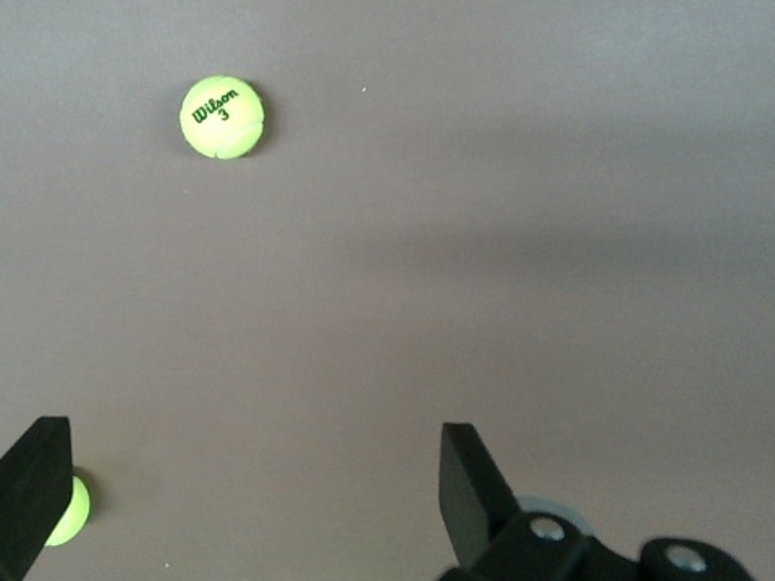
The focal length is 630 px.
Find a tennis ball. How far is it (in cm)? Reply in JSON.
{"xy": [220, 115], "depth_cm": 50.1}
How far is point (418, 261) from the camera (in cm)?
57.8
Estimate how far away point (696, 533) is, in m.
0.62
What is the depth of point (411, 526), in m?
0.64
